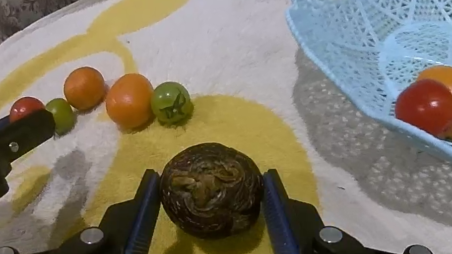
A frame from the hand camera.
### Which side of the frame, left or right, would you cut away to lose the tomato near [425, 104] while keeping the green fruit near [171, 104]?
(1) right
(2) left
(1) right

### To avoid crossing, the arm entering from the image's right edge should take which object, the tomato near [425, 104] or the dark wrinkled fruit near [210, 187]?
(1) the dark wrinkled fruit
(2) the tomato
(2) the tomato

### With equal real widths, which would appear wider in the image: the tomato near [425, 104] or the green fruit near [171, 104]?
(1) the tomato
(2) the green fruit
(1) the tomato

